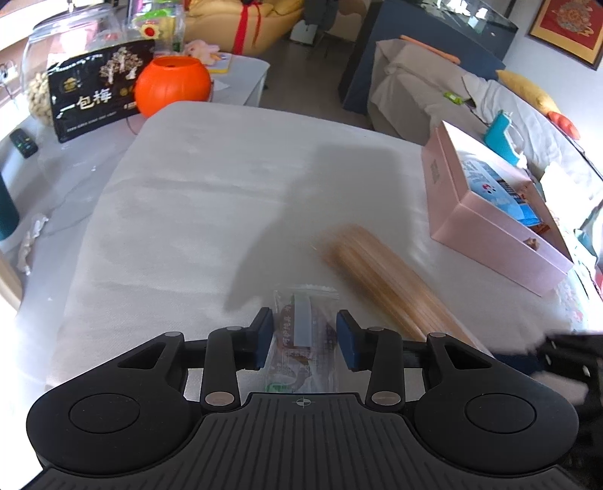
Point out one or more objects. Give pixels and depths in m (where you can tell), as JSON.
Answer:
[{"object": "white cloth-covered table", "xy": [207, 207], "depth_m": 0.211}, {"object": "small clear-and-brown snack packet", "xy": [302, 324]}, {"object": "orange pumpkin bucket", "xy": [172, 85], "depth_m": 0.388}, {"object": "open pink box", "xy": [490, 241], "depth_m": 0.240}, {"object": "black snack box", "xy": [94, 98], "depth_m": 0.377}, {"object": "remote", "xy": [23, 142]}]

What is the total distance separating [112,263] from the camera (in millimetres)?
160

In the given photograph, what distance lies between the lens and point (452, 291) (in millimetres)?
225

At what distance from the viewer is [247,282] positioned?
0.592 feet

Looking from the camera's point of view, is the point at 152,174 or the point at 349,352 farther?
the point at 152,174

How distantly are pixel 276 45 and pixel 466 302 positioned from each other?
11.570 ft

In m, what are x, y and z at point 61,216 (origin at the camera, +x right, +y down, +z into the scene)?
(-0.333, -0.043, 0.286)

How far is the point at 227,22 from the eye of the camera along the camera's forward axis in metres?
1.152

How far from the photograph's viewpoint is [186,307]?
6.21 inches

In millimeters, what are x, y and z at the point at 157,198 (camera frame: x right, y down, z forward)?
(-115, -39, 204)

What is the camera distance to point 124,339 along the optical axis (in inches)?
5.26

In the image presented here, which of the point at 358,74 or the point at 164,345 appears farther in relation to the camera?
the point at 358,74

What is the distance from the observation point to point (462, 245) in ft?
0.839

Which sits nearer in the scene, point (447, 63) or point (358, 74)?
point (447, 63)

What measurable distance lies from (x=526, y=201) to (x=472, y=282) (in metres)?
0.228

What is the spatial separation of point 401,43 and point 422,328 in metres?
1.744

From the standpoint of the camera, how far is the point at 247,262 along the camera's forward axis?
0.190 metres

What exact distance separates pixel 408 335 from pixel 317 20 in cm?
182.6
